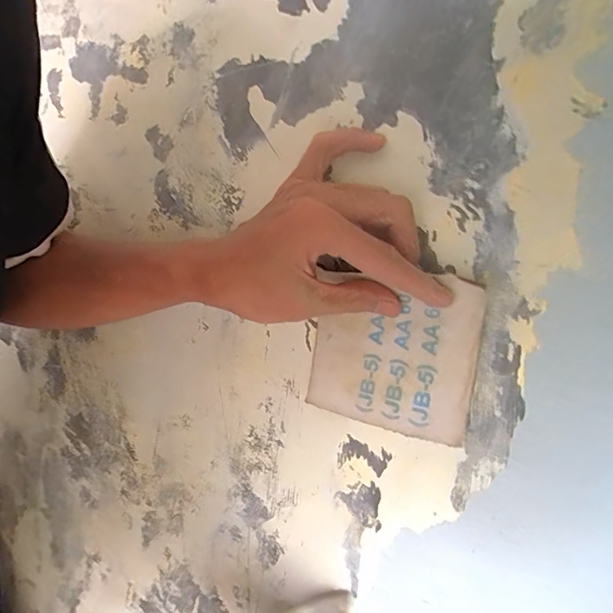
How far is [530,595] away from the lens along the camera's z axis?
9.12 inches

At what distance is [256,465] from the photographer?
0.305 m

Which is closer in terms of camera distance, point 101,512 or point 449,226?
point 449,226

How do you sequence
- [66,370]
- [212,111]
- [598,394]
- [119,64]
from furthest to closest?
1. [66,370]
2. [119,64]
3. [212,111]
4. [598,394]

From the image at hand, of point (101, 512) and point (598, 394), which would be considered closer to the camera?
point (598, 394)

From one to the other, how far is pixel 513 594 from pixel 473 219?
0.730ft

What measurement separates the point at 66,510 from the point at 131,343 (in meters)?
0.215

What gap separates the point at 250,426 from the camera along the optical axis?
30.3 cm

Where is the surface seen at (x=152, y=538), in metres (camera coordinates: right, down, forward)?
(-0.140, 0.211, 0.362)

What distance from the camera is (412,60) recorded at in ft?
0.727

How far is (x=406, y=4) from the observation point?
221 mm

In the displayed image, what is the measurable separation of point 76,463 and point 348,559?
28.4 centimetres

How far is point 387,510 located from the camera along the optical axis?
0.871 ft

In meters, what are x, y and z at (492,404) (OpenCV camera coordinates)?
(0.108, 0.057, 0.230)

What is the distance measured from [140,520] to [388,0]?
44.4cm

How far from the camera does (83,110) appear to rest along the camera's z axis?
1.102ft

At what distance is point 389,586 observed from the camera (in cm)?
27.2

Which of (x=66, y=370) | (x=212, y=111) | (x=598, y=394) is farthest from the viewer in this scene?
(x=66, y=370)

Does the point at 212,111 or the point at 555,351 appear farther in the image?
the point at 212,111

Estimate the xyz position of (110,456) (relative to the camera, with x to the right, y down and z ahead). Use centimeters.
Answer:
(-18.4, 14.1, 37.3)

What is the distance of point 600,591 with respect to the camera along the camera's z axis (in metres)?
0.213

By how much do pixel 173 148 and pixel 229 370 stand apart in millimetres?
175

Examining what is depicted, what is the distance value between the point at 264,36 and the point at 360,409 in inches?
9.88
